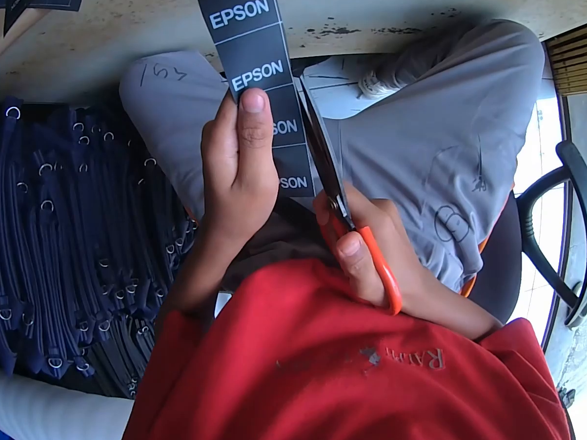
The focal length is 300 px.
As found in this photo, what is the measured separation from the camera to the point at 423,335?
10.19 inches

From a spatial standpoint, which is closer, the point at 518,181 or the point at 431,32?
the point at 431,32

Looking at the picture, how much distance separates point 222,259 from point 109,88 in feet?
1.777

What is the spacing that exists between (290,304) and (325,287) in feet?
0.133

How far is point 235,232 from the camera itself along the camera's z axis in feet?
0.724

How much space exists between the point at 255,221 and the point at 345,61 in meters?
0.775

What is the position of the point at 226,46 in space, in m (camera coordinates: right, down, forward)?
(-0.037, -0.093, 0.139)

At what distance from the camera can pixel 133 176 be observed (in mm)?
566

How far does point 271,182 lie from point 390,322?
0.616 ft

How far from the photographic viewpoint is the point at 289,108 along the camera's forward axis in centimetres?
17.8

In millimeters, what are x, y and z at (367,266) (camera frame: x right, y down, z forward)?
(49, 31, 193)

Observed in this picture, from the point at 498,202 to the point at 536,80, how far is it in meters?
0.205

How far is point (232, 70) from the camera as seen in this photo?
150 millimetres

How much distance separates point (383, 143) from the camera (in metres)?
0.352

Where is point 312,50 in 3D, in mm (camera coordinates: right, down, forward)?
(42, -390, 611)

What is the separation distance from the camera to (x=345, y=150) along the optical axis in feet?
1.195

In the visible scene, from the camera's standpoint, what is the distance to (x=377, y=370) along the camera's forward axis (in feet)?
0.709

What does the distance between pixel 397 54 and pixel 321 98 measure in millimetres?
289

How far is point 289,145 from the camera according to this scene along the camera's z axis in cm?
19.0
